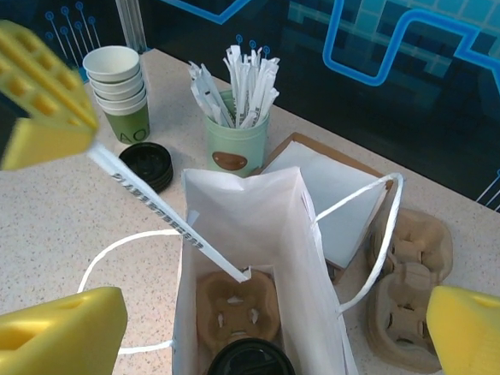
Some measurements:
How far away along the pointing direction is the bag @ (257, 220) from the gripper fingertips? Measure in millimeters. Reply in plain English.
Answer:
Moving straight along its axis, the tool tip reaches the level of the bag @ (257, 220) after 235 mm.
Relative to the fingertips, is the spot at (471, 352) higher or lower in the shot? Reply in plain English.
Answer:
The spot at (471, 352) is lower in the shot.
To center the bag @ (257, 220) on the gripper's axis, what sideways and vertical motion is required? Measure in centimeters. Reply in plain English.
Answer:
Aligning the claw with the bag @ (257, 220) in the end effector's frame takes 1.7 cm to the left and 12.7 cm down.
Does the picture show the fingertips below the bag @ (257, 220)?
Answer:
Yes.
